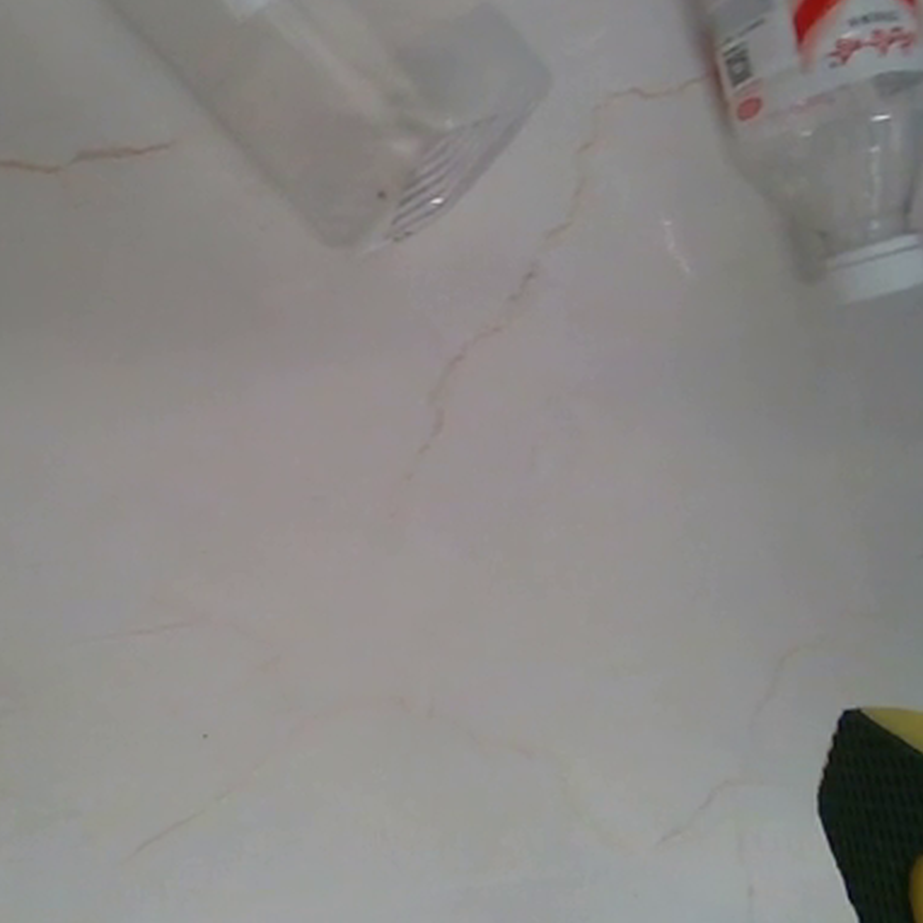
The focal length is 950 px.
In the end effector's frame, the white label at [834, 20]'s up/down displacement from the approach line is 5.1 centimeters up.
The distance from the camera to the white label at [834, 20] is 31.9 centimeters.
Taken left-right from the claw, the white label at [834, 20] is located 16.6 centimeters to the right.
